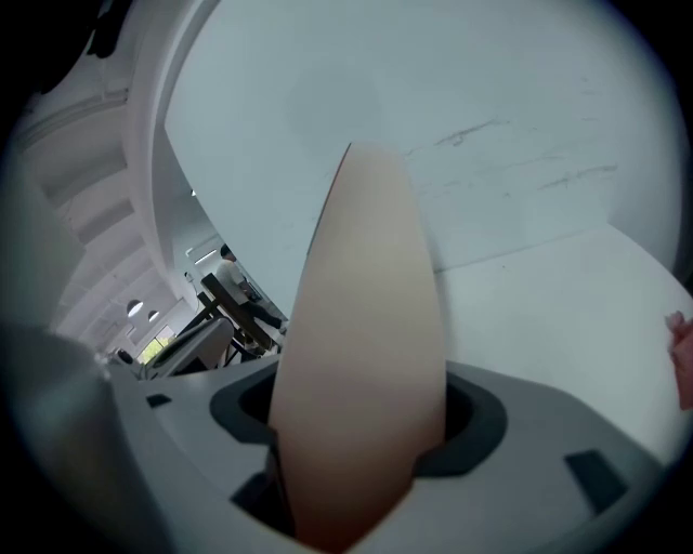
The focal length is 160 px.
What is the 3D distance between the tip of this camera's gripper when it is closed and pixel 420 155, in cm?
37.3

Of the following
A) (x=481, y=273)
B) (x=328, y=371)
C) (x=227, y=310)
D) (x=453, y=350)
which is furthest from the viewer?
(x=227, y=310)

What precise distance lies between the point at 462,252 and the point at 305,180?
1.464 feet

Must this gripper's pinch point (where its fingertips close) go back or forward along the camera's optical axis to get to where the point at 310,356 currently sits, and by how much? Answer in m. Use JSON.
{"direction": "back", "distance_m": 0.043}

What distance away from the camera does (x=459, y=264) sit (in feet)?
1.215

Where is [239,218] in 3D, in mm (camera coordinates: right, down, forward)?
(-462, -239, 584)

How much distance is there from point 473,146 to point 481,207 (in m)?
0.126

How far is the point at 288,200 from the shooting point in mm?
457

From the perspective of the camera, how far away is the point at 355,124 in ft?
0.920

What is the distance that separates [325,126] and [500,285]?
0.513 metres

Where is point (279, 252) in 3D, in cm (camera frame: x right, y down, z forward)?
(-27.9, -9.0, 60.9)

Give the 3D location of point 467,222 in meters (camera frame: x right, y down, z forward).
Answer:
(0.258, -0.118, 0.311)

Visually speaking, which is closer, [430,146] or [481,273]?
[430,146]

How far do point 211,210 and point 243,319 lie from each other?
1.497 metres

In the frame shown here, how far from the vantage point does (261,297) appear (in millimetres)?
4803

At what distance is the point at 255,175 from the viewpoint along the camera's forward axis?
0.443 m

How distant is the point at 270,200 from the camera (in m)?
0.482

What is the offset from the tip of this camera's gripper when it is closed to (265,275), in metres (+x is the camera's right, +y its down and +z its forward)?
(-0.410, -0.053, 0.642)

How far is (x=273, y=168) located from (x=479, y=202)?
1.781 ft

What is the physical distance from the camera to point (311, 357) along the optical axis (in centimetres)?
6.3

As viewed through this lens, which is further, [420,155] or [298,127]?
[298,127]

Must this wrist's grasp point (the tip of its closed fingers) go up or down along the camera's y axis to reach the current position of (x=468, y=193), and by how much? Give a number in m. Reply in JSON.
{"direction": "up", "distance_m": 0.225}

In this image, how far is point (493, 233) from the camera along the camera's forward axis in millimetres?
296

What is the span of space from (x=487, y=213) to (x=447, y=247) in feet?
0.394

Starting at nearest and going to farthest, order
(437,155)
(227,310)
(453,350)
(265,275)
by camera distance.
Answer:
(453,350) < (437,155) < (265,275) < (227,310)

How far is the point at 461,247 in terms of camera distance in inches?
13.65

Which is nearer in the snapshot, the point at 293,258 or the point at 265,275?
the point at 293,258
